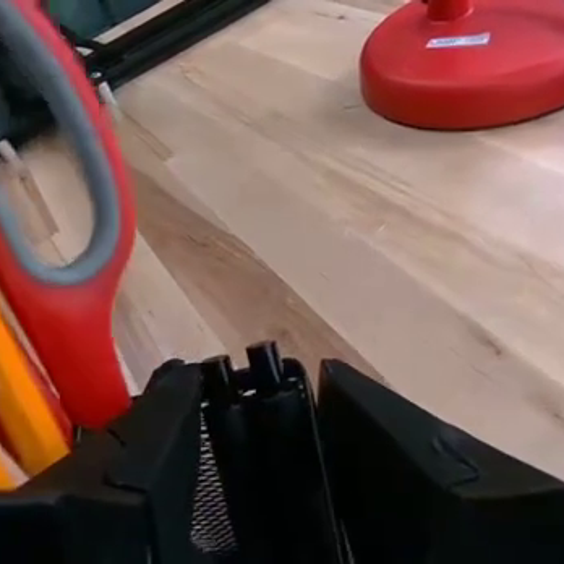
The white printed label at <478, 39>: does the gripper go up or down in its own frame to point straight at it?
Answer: For pointing at the white printed label at <478, 39>, the required vertical shift in the tool frame is up.
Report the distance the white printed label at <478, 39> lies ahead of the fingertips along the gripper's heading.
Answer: Looks like 24.2 cm.
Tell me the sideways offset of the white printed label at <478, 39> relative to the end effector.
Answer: 14.4 cm right to line up with the white printed label at <478, 39>.
